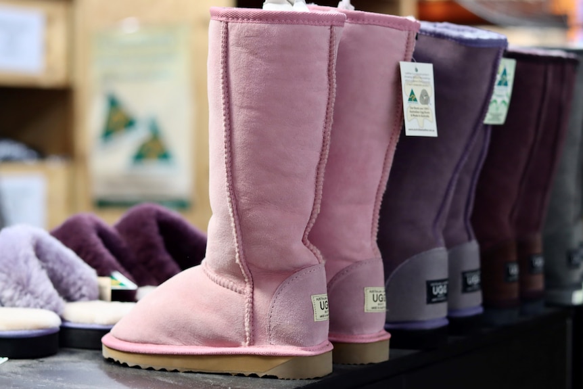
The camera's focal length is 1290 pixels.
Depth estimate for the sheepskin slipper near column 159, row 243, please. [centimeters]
175.6cm.

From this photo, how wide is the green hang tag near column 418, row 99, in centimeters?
3.7cm.

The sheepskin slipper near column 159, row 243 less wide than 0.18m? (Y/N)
Y.

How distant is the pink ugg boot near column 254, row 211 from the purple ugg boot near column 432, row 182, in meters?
0.311m.

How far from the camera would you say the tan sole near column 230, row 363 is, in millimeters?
1412mm.

